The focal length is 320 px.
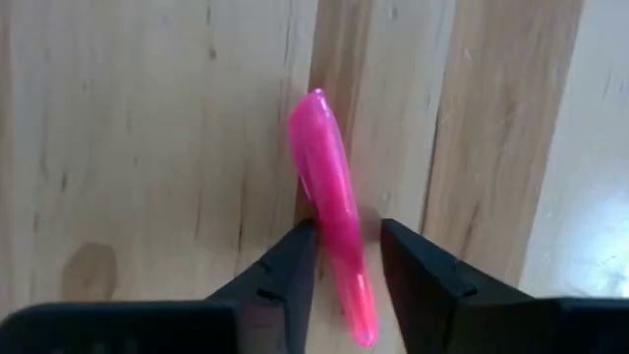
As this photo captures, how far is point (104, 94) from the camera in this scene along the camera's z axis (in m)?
0.09

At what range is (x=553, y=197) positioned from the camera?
10.6 centimetres

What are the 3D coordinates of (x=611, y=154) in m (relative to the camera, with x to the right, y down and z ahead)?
(0.097, -0.007, 0.105)

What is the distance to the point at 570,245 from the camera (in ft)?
0.36

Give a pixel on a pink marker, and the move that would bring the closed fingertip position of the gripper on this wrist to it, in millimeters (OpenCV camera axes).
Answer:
(329,206), offset (-8, -10, -18)

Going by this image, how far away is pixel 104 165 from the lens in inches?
3.49

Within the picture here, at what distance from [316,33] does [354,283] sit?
0.07m

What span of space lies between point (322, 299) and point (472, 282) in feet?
0.17

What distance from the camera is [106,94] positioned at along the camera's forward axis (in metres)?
0.09

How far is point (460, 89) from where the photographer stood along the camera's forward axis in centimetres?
9.5

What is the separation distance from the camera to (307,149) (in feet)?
0.29

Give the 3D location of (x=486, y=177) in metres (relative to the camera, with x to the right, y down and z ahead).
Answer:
(0.053, 0.000, 0.102)

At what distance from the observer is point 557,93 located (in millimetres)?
98

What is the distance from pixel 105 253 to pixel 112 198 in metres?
0.02

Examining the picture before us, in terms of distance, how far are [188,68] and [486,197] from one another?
0.323ft
